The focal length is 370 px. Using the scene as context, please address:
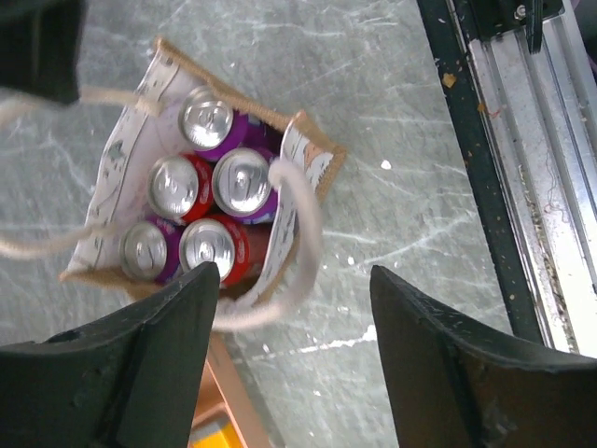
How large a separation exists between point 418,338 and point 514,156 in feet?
1.034

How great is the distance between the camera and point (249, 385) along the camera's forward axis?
16.72 inches

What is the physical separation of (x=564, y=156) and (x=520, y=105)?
0.061 metres

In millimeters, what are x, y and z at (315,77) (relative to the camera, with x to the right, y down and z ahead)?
(20, -164, 400)

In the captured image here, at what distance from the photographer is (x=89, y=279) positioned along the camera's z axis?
29.8 centimetres

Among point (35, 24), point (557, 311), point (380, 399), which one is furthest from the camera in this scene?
point (380, 399)

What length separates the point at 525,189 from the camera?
34.1cm

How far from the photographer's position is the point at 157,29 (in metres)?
0.462

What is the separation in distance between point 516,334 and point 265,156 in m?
0.295

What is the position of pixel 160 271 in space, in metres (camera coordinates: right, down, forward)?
(-0.121, 0.040, 0.324)

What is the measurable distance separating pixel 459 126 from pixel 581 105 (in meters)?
0.102

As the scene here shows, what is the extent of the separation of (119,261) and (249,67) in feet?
0.847

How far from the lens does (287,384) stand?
41.1 centimetres

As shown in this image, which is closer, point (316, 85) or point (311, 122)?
point (311, 122)

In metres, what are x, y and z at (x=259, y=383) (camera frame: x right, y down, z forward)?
(-0.044, 0.181, 0.421)

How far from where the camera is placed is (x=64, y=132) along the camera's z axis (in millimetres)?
507

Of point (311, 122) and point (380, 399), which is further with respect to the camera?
point (380, 399)

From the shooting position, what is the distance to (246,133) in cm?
31.0

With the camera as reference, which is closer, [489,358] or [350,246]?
[489,358]

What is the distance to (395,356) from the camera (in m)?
0.116

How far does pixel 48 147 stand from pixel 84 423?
57.4 cm

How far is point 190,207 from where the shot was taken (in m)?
0.314

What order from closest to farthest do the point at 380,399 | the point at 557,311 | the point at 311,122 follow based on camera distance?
the point at 311,122 < the point at 557,311 < the point at 380,399
